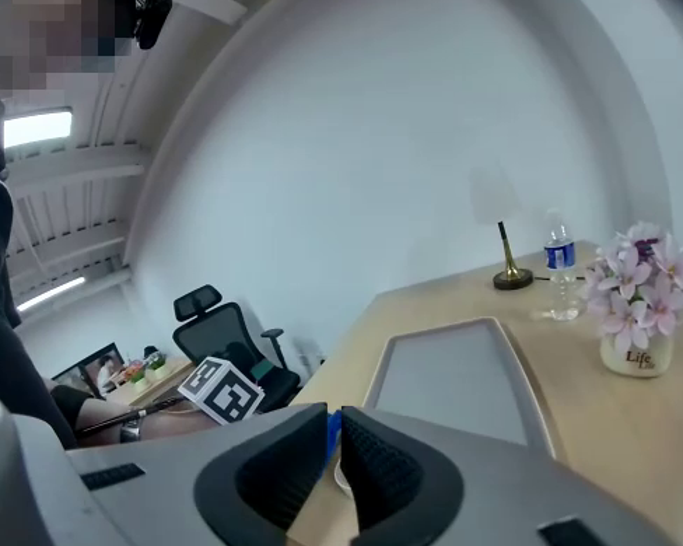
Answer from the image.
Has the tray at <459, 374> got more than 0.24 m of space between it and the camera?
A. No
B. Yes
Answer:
B. Yes
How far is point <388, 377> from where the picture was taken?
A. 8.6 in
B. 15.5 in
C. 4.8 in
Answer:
B. 15.5 in
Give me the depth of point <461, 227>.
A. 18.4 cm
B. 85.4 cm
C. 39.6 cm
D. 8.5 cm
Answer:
B. 85.4 cm
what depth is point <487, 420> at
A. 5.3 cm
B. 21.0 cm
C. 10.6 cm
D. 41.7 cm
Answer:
B. 21.0 cm
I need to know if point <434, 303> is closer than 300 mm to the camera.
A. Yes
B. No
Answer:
B. No
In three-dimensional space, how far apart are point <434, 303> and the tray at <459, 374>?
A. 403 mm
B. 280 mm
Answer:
A. 403 mm
